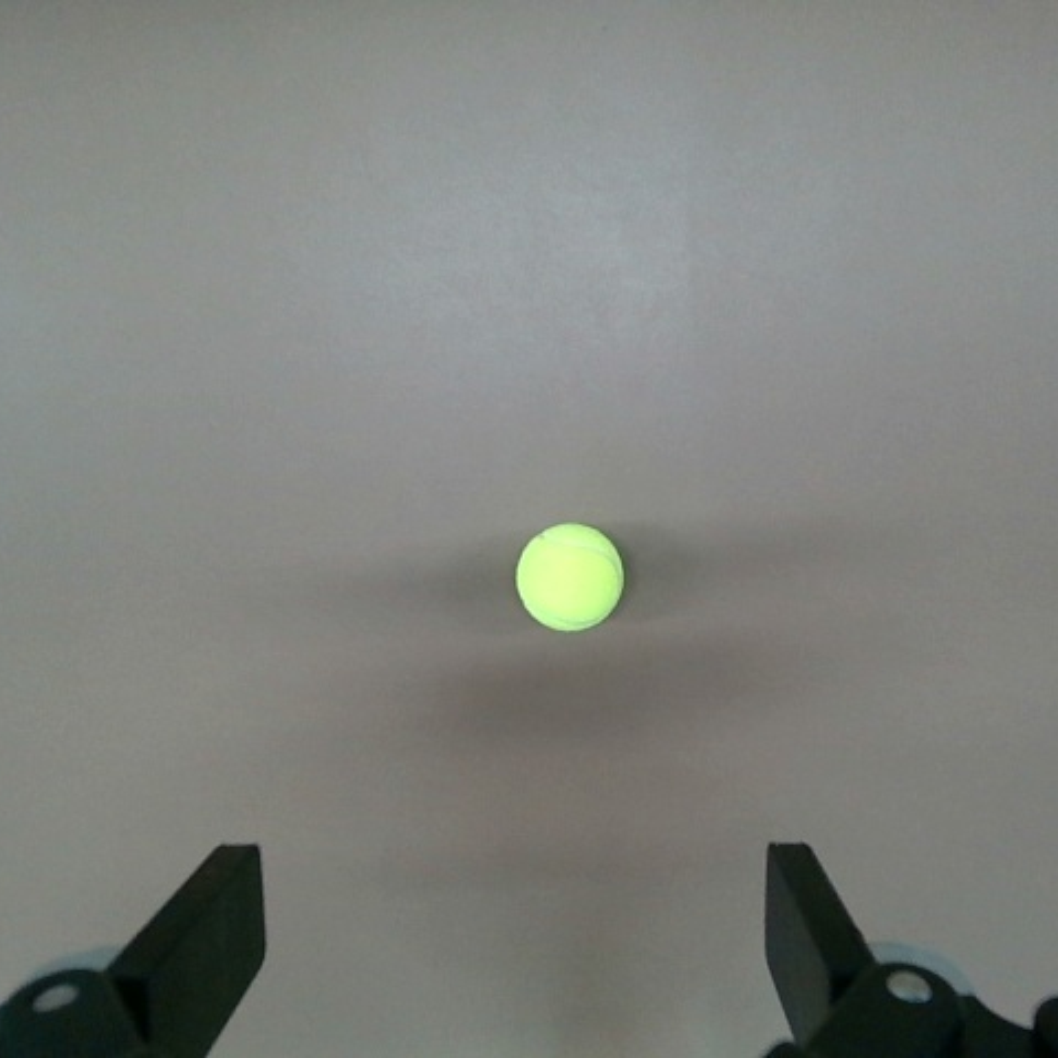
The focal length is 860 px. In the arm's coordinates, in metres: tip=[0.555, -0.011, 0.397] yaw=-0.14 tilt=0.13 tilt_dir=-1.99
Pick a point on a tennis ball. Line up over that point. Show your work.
Tennis ball: pixel (571, 567)
Going straight down, the gripper lands at: (577, 504)
Error right in the image ≈ -0.001 m
Error up in the image ≈ -0.021 m
Image right, in the arm's axes = (cos(yaw), sin(yaw)) = (cos(-0.14), sin(-0.14)) = (0.990, -0.140)
Image up, in the arm's axes = (-sin(yaw), cos(yaw)) = (0.140, 0.990)
Move = error right * image right + error up * image up = -0.001 * (0.990, -0.140) + (-0.021) * (0.140, 0.990) = (-0.004, -0.021) m
Goal = tip + move = (0.555, -0.011) + (-0.004, -0.021) = (0.551, -0.032) m
Length of the move = sqrt((-0.004)^2 + (-0.021)^2) = 0.021 m
Lined up before the move (within 0.02 m)? 0.021 >= 0.02, so no
